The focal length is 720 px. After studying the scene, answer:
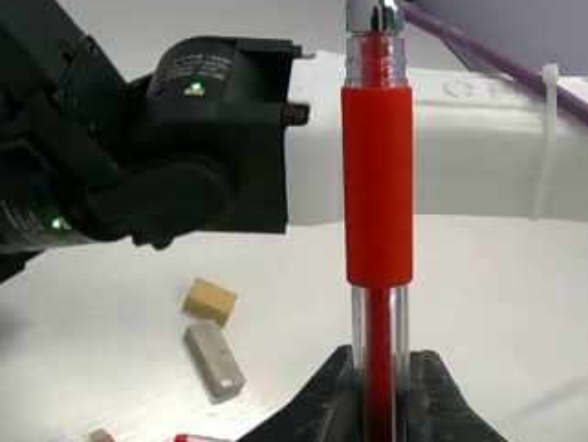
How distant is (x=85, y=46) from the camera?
1.051ft

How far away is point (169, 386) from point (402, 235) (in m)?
0.402

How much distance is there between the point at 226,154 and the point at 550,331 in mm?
458

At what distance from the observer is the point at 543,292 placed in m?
0.682

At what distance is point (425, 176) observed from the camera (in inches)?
11.91

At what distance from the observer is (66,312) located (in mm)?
494

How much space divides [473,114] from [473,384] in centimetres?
34.0

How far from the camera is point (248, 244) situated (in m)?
0.591

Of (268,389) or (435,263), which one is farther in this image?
(435,263)

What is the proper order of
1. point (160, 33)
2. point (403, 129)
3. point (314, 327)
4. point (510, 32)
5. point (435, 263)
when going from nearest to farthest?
point (403, 129)
point (314, 327)
point (435, 263)
point (160, 33)
point (510, 32)

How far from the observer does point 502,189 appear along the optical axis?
0.991 feet

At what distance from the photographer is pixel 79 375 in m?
0.465

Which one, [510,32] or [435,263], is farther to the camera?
[510,32]

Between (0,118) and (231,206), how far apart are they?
91mm

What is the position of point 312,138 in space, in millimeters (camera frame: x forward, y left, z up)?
(288, -8, 32)

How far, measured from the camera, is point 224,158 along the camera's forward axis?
298mm

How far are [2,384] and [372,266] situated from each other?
396 millimetres

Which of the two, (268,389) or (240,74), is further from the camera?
(268,389)

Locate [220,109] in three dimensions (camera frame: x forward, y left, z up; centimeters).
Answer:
(29.3, 2.7, 4.3)

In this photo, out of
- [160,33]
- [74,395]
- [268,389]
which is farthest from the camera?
[160,33]

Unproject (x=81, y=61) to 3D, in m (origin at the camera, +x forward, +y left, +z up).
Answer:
(0.315, 0.084, 0.064)

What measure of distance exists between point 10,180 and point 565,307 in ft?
1.748

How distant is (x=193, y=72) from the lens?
12.31 inches
